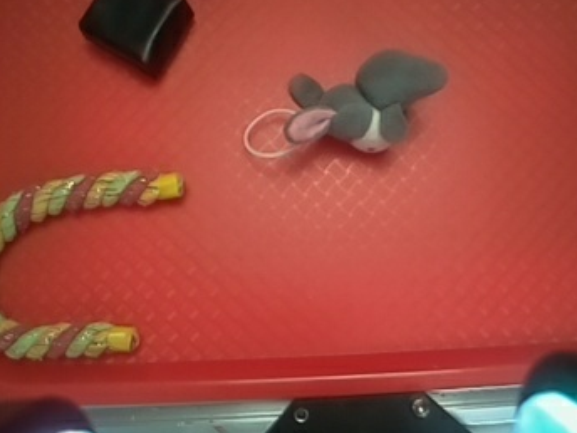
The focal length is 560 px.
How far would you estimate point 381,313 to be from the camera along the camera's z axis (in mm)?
289

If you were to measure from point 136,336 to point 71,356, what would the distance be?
0.036 meters

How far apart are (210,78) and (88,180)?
0.282ft

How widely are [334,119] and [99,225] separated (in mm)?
138

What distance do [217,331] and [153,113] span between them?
0.124 metres

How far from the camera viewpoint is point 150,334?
0.964 ft

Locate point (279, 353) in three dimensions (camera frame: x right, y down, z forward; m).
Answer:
(-0.005, 0.072, 0.289)

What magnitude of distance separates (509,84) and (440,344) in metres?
0.148

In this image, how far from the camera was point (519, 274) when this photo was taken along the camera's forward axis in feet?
0.943

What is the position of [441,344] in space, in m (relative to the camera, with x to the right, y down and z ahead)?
(0.081, 0.067, 0.285)

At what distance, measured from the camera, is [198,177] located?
0.998 ft

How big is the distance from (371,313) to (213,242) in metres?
0.092

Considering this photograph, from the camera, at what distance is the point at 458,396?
0.278 meters

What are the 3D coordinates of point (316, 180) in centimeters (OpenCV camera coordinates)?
(1.5, -1.9, 30.0)

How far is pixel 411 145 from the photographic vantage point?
300mm

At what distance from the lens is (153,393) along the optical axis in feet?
0.903

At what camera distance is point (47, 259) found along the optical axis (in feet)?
0.990

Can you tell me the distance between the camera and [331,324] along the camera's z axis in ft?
0.951
